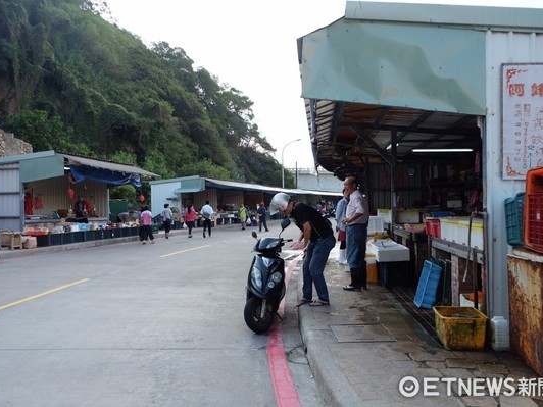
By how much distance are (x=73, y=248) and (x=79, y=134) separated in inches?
793

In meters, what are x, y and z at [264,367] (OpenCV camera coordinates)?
(-0.07, 1.73, 5.13)

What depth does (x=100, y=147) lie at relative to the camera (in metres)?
38.2

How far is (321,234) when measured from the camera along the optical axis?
282 inches

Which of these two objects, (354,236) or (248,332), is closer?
(248,332)

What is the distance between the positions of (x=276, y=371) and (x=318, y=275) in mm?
2299

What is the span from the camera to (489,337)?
5.08 metres

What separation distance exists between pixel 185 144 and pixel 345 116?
4101 cm

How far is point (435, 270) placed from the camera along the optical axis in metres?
7.06

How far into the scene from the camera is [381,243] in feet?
28.8

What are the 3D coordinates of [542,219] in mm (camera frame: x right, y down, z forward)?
(2380, 143, 4247)

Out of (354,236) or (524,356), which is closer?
(524,356)

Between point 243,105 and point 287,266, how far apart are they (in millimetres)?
53404

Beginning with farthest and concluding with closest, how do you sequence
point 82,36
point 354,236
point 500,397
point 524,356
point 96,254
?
point 82,36 > point 96,254 > point 354,236 > point 524,356 > point 500,397

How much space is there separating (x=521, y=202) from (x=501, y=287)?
0.94 meters

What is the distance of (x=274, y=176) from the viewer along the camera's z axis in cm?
6600

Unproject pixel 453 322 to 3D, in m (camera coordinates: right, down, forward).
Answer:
(1.89, 1.24, 5.02)

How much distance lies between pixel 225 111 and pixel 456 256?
184 ft

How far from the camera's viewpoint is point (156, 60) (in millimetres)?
50242

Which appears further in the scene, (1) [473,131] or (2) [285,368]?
(1) [473,131]

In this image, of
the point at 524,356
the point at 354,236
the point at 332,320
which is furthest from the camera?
the point at 354,236

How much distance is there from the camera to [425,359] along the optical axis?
4771 mm

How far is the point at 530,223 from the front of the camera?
14.7ft
